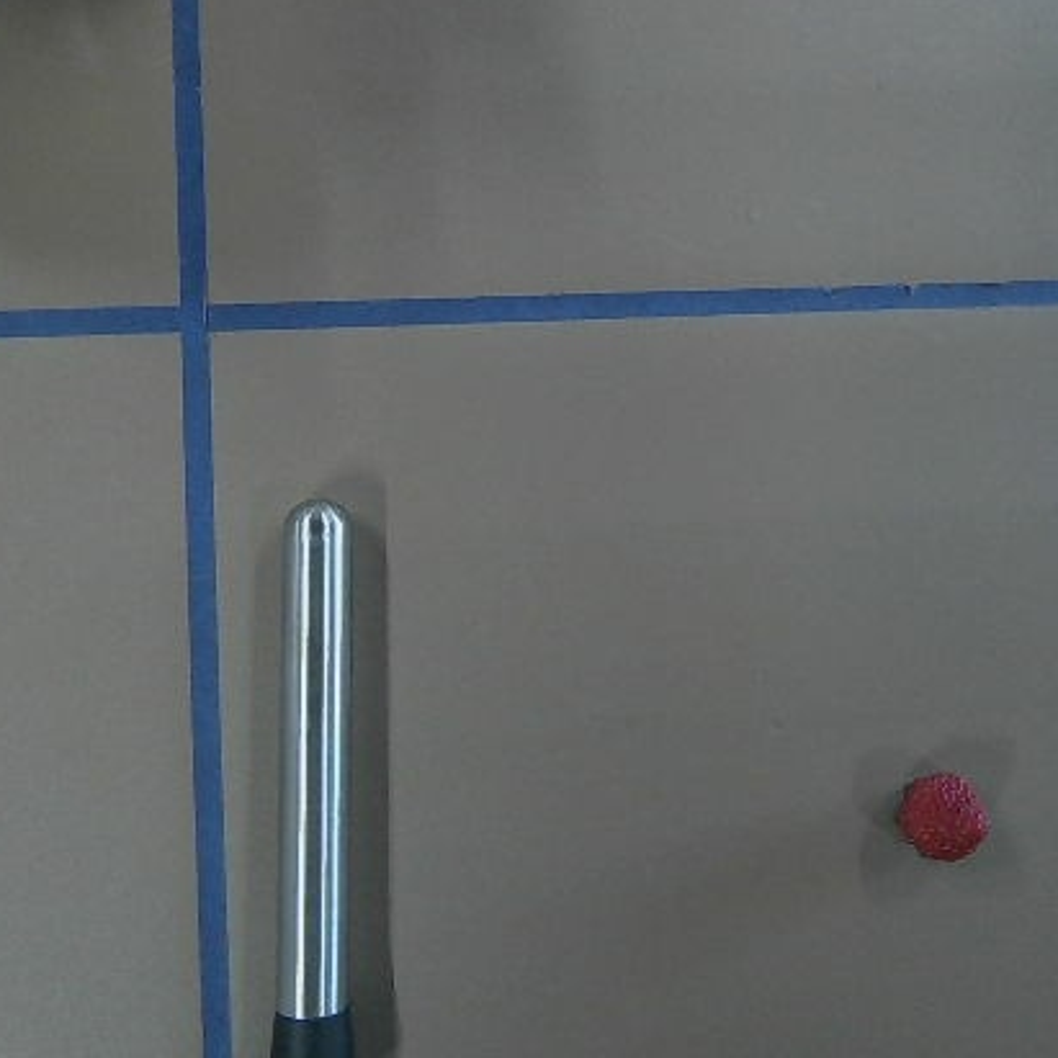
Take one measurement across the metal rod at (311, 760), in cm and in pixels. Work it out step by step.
Physical size ≈ 2.2 cm
Edges: (281, 760), (345, 761)
Size in pixels = √((345 − 281)² + (761 − 760)²) = 64 px
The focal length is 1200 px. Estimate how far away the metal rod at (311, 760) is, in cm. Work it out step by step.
Depth = focal length × physical size / size in pixels = 1200 × 2.2 / 64 = 41.2 cm
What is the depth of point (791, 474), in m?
0.447
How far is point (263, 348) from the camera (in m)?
0.432
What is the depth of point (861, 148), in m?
0.455
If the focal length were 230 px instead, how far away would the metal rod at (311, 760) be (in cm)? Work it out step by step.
Depth = focal length × physical size / size in pixels = 230 × 2.2 / 64 = 7.9 cm
